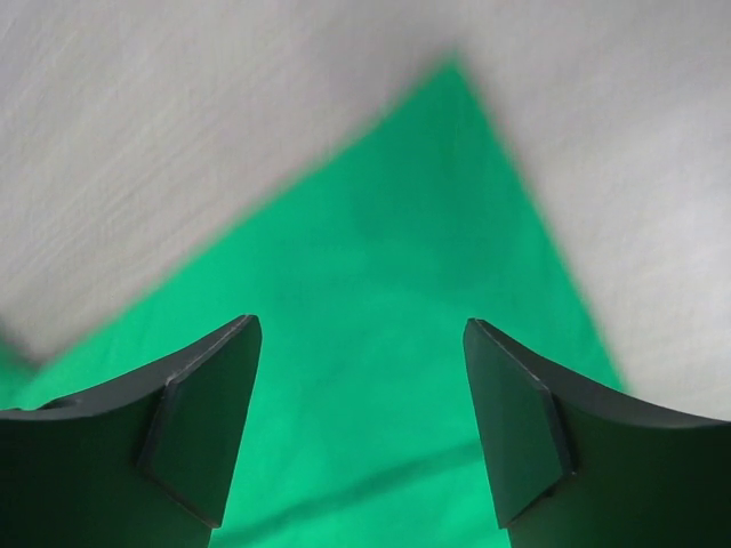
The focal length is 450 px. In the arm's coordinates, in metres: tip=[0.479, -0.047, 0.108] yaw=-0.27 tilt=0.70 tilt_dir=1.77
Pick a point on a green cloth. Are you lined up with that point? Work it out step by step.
Green cloth: pixel (412, 236)
Going straight down, the gripper lands at: (421, 267)
Offset right in the picture ~ -0.005 m
Offset up in the picture ~ 0.015 m
Picture right, in the arm's axes = (cos(yaw), sin(yaw)) = (cos(-0.27), sin(-0.27)) = (0.964, -0.267)
Picture up, in the arm's axes = (-sin(yaw), cos(yaw)) = (0.267, 0.964)
Move = offset right * picture right + offset up * picture up = -0.005 * (0.964, -0.267) + 0.015 * (0.267, 0.964) = (-0.001, 0.016) m
Target = tip + move = (0.479, -0.047) + (-0.001, 0.016) = (0.478, -0.031) m
Length of the move = sqrt((-0.001)**2 + 0.016**2) = 0.016 m
Lined up (within 0.02 m)? 0.016 < 0.02, so yes
